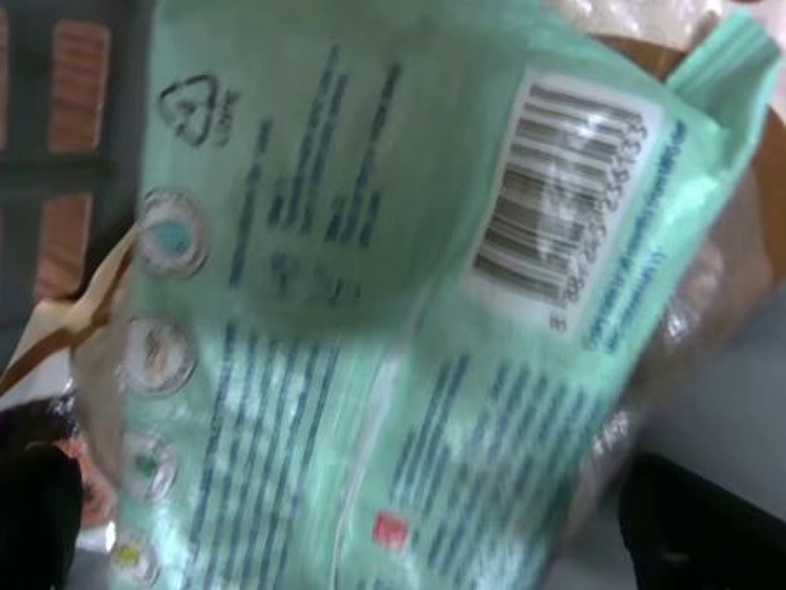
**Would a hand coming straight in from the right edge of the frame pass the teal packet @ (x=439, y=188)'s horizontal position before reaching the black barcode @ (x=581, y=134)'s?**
No

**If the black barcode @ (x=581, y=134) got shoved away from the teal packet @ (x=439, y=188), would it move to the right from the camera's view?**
Yes

